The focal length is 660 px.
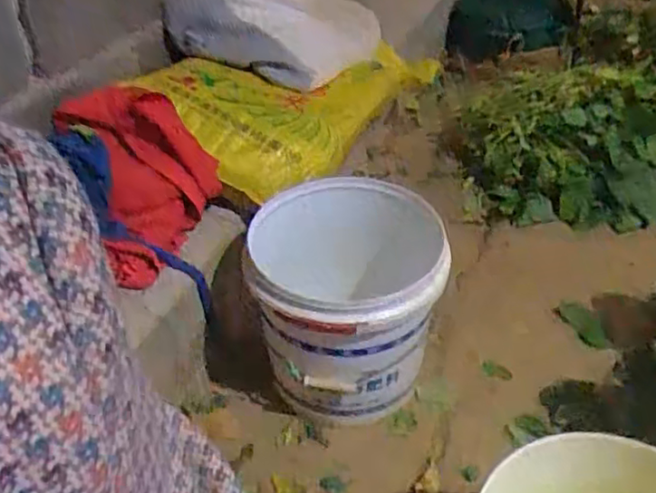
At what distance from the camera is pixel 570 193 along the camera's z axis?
1.232 metres

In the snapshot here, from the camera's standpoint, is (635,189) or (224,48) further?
(635,189)

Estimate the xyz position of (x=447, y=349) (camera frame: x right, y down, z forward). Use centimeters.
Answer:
(18.0, 15.5, 99.7)

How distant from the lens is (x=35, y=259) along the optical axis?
0.614 ft

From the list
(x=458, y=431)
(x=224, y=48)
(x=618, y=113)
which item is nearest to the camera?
(x=458, y=431)

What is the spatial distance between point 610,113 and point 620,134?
4.8cm

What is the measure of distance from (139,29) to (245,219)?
0.397 meters

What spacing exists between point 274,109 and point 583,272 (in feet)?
1.952

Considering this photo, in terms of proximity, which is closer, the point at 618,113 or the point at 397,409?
the point at 397,409

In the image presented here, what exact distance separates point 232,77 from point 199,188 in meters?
0.203

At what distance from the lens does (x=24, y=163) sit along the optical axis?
0.194 m

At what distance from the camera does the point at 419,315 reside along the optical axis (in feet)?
2.647

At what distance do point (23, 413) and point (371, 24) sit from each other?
1418mm

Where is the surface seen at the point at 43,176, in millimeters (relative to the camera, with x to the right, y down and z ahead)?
(-83, -21, 193)

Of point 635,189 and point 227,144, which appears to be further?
point 635,189

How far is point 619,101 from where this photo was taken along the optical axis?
127.3 cm

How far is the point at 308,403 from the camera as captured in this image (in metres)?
0.883

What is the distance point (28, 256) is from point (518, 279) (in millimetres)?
1032

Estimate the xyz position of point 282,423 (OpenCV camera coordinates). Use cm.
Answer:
(-6.3, 24.3, 90.7)

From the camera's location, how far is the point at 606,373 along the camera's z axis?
932mm

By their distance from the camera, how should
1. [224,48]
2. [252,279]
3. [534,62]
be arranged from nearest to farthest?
[252,279] < [224,48] < [534,62]

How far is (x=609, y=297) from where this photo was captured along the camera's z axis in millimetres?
1080

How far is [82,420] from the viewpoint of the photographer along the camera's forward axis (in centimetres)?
18.7
